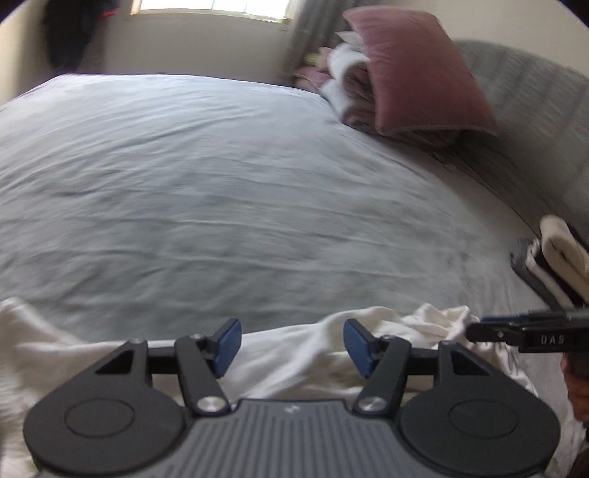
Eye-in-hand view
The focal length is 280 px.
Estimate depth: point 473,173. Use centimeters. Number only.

80.7

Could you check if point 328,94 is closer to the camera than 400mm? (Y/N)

N

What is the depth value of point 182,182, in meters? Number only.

0.336

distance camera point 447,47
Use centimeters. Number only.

59.9

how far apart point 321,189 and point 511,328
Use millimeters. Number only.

330

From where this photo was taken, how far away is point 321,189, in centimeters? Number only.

41.9

